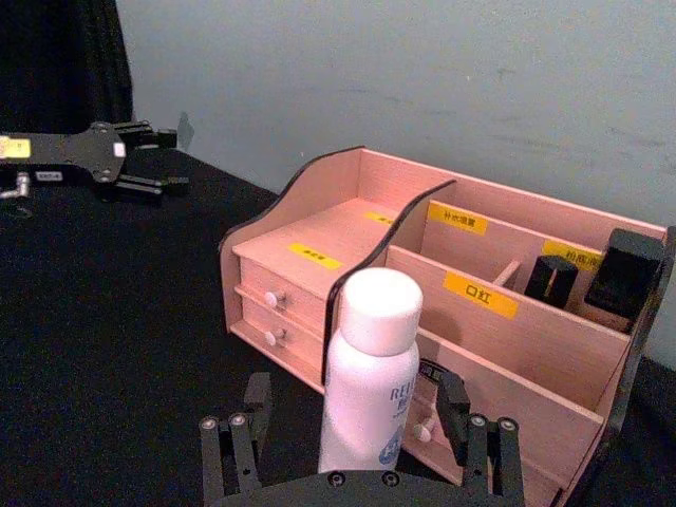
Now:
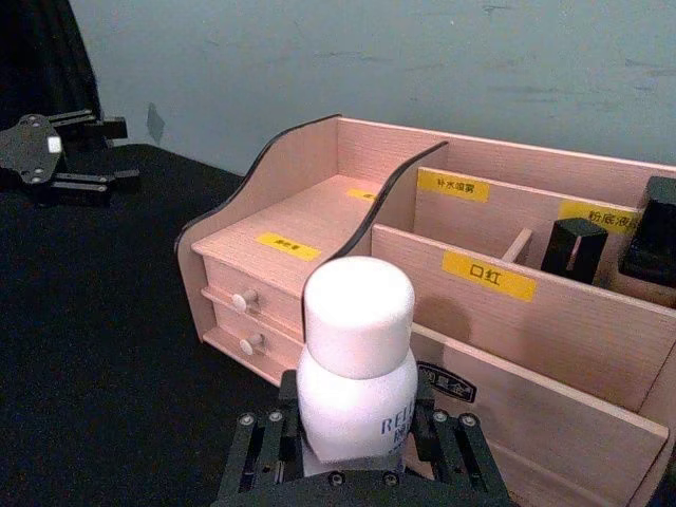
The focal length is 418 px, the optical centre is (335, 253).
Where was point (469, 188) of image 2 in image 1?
[471, 222]
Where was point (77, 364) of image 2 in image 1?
[120, 341]
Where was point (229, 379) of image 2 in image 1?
[252, 365]
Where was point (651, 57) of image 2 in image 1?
[629, 128]
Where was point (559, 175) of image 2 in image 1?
[546, 218]
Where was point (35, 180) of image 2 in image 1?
[104, 179]
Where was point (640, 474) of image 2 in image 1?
[582, 453]
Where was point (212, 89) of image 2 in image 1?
[244, 107]
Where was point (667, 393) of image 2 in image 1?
[608, 395]
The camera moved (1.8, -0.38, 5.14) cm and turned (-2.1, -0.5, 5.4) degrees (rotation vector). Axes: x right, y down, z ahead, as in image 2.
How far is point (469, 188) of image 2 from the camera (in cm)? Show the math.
Same point in image 1: (471, 222)
Lens distortion: small
With the camera's turn undone = (471, 222) rotated by (2.1, 0.5, -5.4) degrees = (471, 194)
Shift in y = 194 − 188 = 6 px, too small to triangulate
Depth by eye ≈ 27.3 cm
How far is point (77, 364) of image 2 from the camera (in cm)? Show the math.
Same point in image 1: (120, 341)
Lens distortion: small
With the camera's turn undone = (120, 341) rotated by (2.1, 0.5, -5.4) degrees = (135, 344)
Shift in x = 135 − 77 = 58 px
Pixels from centre = 135 − 335 = -200 px
Depth = (focal length × move right − pixels from centre × move ahead) ÷ shift = (418 × 1.8 − (-200) × 5.14) ÷ 58 = (752.4 − (-1028)) ÷ 58 = 1780.4 ÷ 58 = 30.7 cm
